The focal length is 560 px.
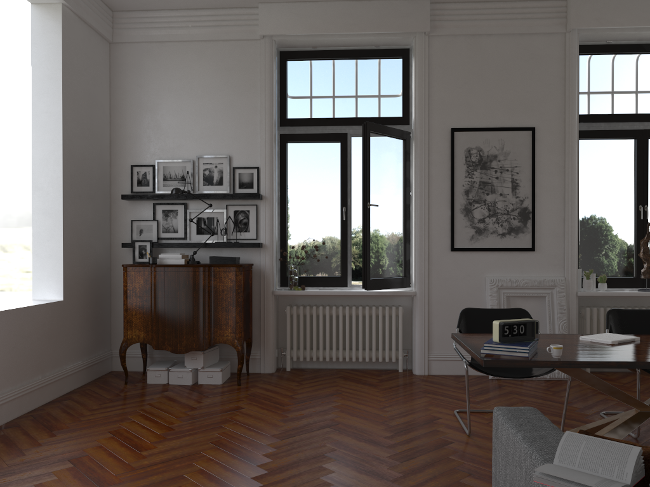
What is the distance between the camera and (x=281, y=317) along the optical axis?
6.56 meters

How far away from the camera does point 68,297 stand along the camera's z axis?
17.6 ft

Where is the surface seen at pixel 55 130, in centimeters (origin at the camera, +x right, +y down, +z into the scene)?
(-252, -117, 525)

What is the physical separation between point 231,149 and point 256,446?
3.44 m

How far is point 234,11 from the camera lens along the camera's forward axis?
6119mm

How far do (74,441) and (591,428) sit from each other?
3.47 m

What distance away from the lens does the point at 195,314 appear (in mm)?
5517

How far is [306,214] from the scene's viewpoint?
6428 mm

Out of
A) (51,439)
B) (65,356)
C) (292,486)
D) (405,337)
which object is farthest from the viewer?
(405,337)

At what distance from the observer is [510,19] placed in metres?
5.97

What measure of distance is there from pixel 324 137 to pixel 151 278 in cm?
246

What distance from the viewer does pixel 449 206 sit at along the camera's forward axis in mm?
6060

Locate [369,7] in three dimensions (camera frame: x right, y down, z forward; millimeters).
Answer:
(466, -2627, 5945)

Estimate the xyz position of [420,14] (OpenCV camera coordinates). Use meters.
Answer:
(1.00, -2.54, 5.92)

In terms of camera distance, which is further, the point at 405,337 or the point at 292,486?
the point at 405,337

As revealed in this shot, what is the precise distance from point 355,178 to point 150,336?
16.2ft

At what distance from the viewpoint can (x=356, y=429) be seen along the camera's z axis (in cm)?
421

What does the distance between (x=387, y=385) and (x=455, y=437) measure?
158cm

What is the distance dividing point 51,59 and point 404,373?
15.5 feet

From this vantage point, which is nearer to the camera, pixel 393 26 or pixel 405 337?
pixel 393 26

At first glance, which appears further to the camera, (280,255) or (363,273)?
(280,255)

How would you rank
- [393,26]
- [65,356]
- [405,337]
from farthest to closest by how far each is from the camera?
[405,337] → [393,26] → [65,356]

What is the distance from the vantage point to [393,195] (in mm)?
6147
